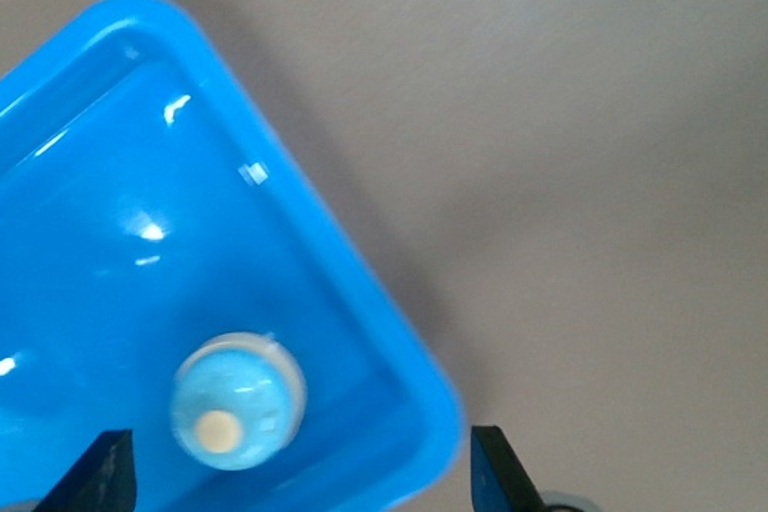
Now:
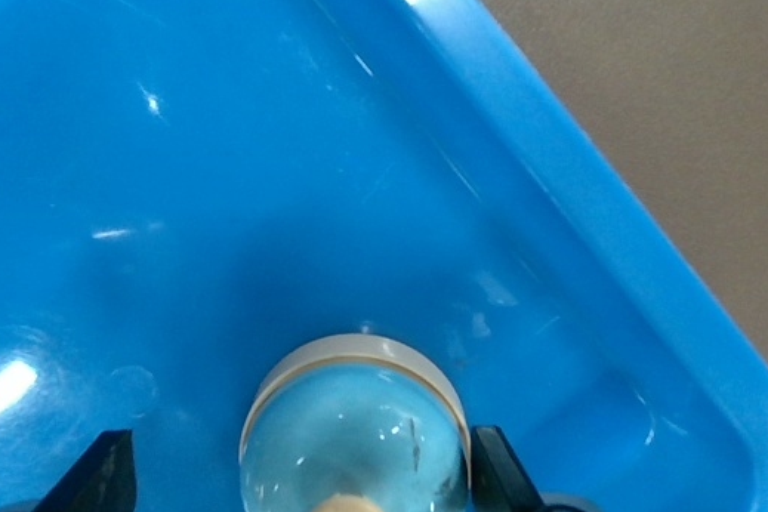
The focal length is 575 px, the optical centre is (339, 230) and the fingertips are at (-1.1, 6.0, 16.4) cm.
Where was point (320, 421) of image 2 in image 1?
[212, 376]
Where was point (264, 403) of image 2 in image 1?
[189, 366]
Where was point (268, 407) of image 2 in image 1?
[190, 368]
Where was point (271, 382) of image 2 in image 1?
[194, 355]
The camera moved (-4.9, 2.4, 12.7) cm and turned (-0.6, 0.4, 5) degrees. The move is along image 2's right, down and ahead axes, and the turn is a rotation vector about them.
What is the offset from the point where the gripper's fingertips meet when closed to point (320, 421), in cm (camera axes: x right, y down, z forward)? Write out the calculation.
Match in image 1: (212, 376)
Lens distortion: small
Corrected for the turn = (212, 376) rotated by (0.6, -0.4, -5) degrees = (221, 380)
Shift in x = 221 − 320 = -99 px
Pixels from centre = 221 − 339 = -118 px
Depth = (focal length × move right − pixels from centre × move ahead) ÷ shift = (575 × (-4.9) − (-118) × 12.7) ÷ (-99) = (-2817.5 − (-1498.6)) ÷ (-99) = -1318.9 ÷ (-99) = 13.3 cm
Right of the camera = (x − centre x) × depth ÷ focal length = (320 − 339) × 13.3 ÷ 575 = -0.4 cm
Down from the camera = (y − centre y) × depth ÷ focal length = (421 − 230) × 13.3 ÷ 575 = 4.4 cm
Offset = (right, down, depth) − fingertips = (-0.4, 4.4, 13.3) − (-1.1, 6.0, 16.4) = (0.7, -1.6, -3.1) cm
Between the fingers? no
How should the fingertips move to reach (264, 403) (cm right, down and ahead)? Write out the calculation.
Match in image 1: (189, 366)
Lens distortion: small
Corrected for the turn = (189, 366) rotated by (0.6, -0.4, -5) degrees = (197, 373)
Shift in x = 197 − 264 = -67 px
Pixels from centre = 197 − 339 = -142 px
Depth = (focal length × move right − pixels from centre × move ahead) ÷ shift = (575 × (-4.9) − (-142) × 12.7) ÷ (-67) = (-2817.5 − (-1803.4)) ÷ (-67) = -1014.1 ÷ (-67) = 15.1 cm
Right of the camera = (x − centre x) × depth ÷ focal length = (264 − 339) × 15.1 ÷ 575 = -2.0 cm
Down from the camera = (y − centre y) × depth ÷ focal length = (403 − 230) × 15.1 ÷ 575 = 4.5 cm
Offset = (right, down, depth) − fingertips = (-2.0, 4.5, 15.1) − (-1.1, 6.0, 16.4) = (-0.9, -1.5, -1.3) cm
Between the fingers? maybe
